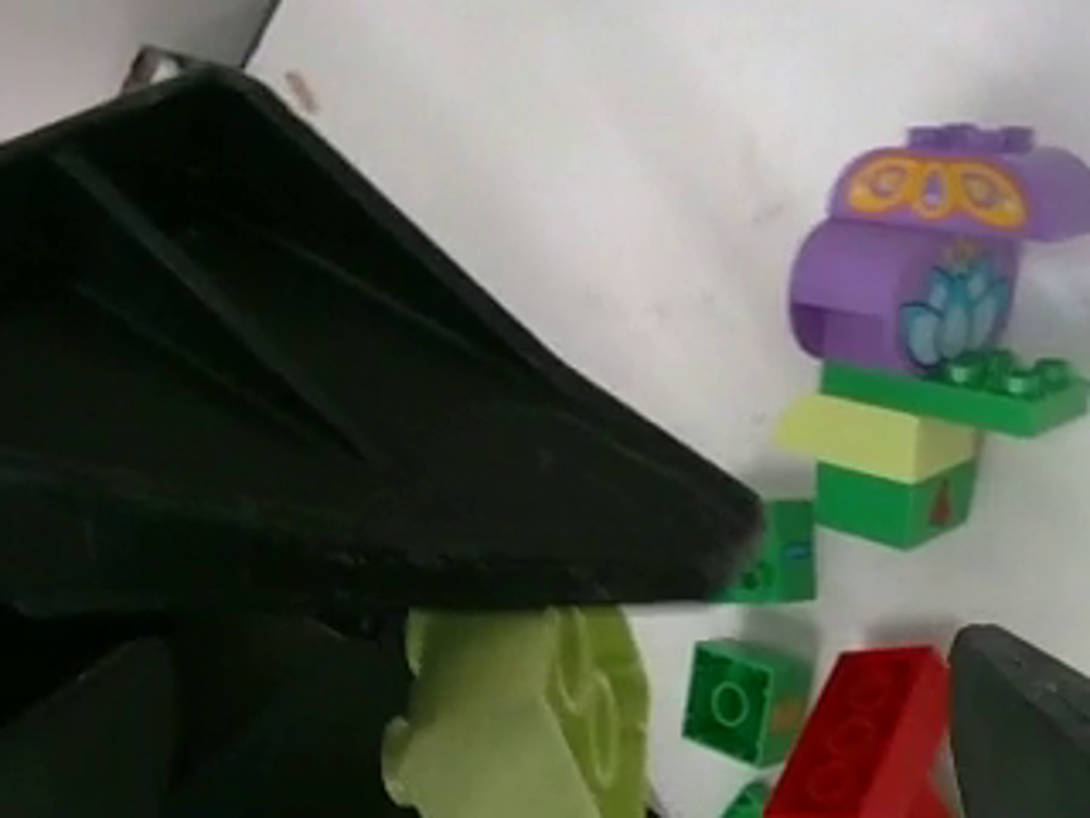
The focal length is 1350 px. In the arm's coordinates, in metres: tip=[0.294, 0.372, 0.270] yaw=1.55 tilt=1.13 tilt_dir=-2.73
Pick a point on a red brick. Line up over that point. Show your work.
Red brick: pixel (866, 765)
Where the gripper would land: (559, 661)
Gap right in the picture: about -0.087 m, after correcting for the viewing angle (in raw pixels, the point is right of the landing spot)
Gap up in the picture: about -0.038 m
Picture right, in the arm's axes = (cos(yaw), sin(yaw)) = (cos(1.55), sin(1.55)) = (0.021, 1.000)
Picture up, in the arm's axes = (-sin(yaw), cos(yaw)) = (-1.000, 0.021)
Move = gap right * picture right + gap up * picture up = -0.087 * (0.021, 1.000) + (-0.038) * (-1.000, 0.021) = (0.036, -0.088) m
Target = tip + move = (0.294, 0.372) + (0.036, -0.088) = (0.330, 0.284) m
Length of the move = sqrt(0.036^2 + (-0.088)^2) = 0.095 m
Lined up before moving (within 0.02 m)? 0.095 >= 0.02, so no
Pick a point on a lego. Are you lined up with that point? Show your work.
Lego: pixel (529, 734)
Where the gripper would land: (559, 661)
Gap right in the picture: about 0.004 m
Gap up in the picture: about -0.008 m
Picture right, in the arm's axes = (cos(yaw), sin(yaw)) = (cos(1.55), sin(1.55)) = (0.021, 1.000)
Picture up, in the arm's axes = (-sin(yaw), cos(yaw)) = (-1.000, 0.021)
Move = gap right * picture right + gap up * picture up = 0.004 * (0.021, 1.000) + (-0.008) * (-1.000, 0.021) = (0.008, 0.004) m
Target = tip + move = (0.294, 0.372) + (0.008, 0.004) = (0.302, 0.376) m
Length of the move = sqrt(0.008^2 + 0.004^2) = 0.009 m
Lined up (within 0.02 m)? 0.009 < 0.02, so yes
